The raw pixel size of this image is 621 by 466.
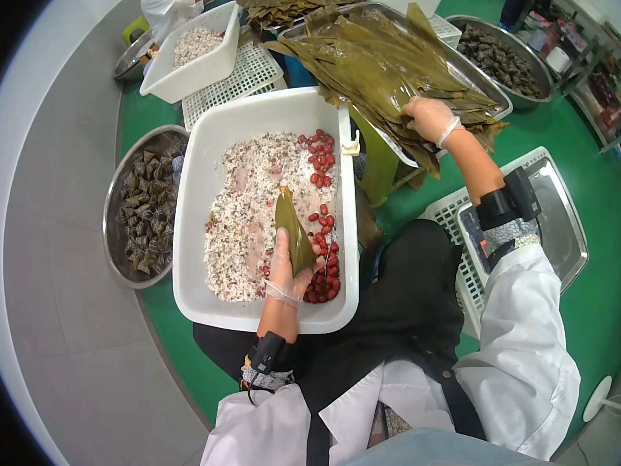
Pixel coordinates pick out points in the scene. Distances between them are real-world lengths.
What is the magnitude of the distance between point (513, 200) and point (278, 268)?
365 mm

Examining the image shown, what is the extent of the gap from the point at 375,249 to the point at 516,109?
4.291 ft

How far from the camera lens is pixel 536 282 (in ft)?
0.572

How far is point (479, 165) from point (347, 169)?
239mm

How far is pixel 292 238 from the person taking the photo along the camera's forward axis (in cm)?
38.9

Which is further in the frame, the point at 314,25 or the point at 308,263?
the point at 314,25

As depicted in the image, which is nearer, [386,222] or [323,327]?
[323,327]

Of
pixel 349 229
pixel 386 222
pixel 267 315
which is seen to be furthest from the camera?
pixel 386 222

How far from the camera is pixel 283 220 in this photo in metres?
0.394

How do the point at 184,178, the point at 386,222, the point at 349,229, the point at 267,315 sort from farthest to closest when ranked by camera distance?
the point at 386,222, the point at 184,178, the point at 349,229, the point at 267,315

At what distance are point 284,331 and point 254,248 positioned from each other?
29.8 cm

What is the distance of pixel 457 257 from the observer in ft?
1.489

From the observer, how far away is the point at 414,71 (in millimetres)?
405

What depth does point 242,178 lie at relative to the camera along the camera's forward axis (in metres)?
0.665

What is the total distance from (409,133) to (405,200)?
50.8cm

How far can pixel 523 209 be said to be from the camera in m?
0.216

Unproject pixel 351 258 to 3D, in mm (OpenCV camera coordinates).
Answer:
(71, 44, 409)

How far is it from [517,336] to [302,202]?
540 millimetres

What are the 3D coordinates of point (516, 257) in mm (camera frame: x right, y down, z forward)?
(260, 33, 219)

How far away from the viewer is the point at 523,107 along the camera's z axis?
2.831 ft

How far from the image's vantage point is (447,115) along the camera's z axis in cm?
31.2

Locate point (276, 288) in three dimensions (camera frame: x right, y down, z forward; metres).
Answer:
(-0.055, 0.088, 0.371)
